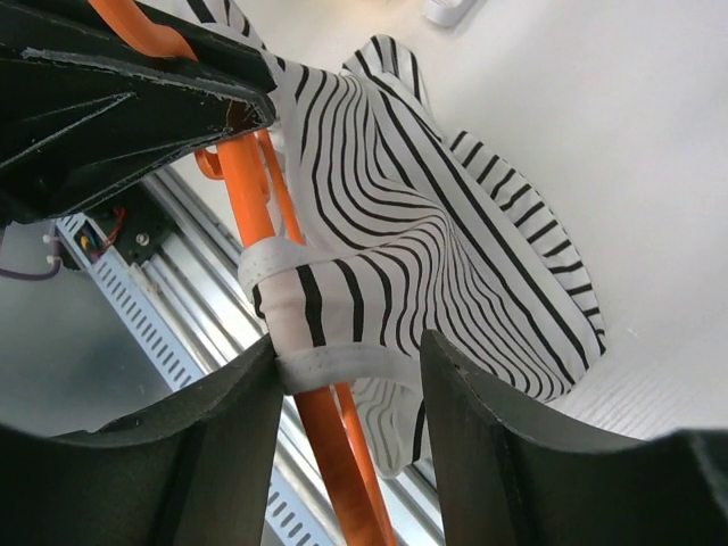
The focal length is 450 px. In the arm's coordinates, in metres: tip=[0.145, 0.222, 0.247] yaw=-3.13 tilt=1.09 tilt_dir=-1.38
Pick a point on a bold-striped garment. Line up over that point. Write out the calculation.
Bold-striped garment: at (496, 250)
Where the gripper would land: (352, 337)
Gap right in the picture ≈ 0.044 m
Gap up in the picture ≈ 0.081 m
Picture right, in the arm's axes = (cos(yaw), sin(yaw)) = (cos(-3.13), sin(-3.13)) = (-1.000, -0.012)
Picture up, in the arm's axes = (-sin(yaw), cos(yaw)) = (0.012, -1.000)
Move = gap right * picture right + gap up * picture up = 0.044 * (-1.000, -0.012) + 0.081 * (0.012, -1.000) = (-0.043, -0.082) m
New position = tip + move = (0.145, 0.222) + (-0.043, -0.082) = (0.102, 0.140) m
Distance to move = sqrt((-0.043)^2 + (-0.082)^2) = 0.093 m
Lined up already (within 0.02 m)? 0.093 >= 0.02, so no
